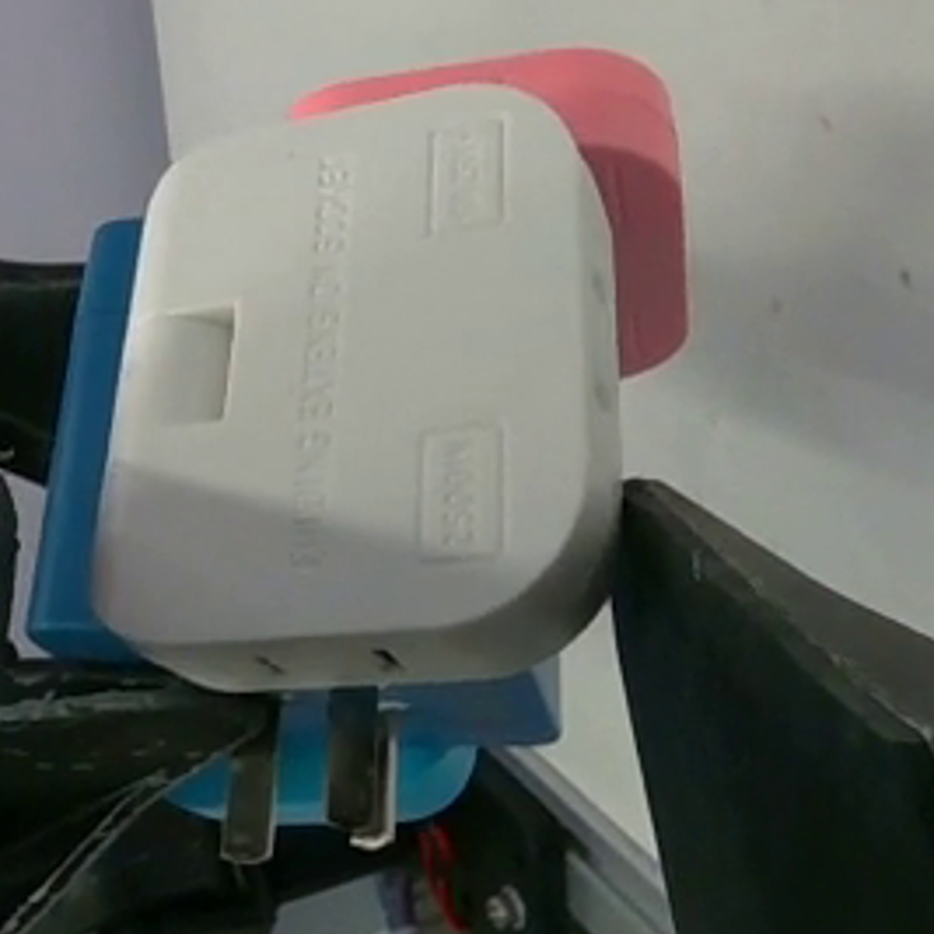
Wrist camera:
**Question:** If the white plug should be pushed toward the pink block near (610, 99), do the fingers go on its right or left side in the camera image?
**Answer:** left

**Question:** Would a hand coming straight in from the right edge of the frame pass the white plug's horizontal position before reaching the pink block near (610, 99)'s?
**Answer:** no

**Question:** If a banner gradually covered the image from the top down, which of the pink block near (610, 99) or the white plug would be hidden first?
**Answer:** the pink block

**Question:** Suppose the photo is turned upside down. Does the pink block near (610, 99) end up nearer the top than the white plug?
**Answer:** no

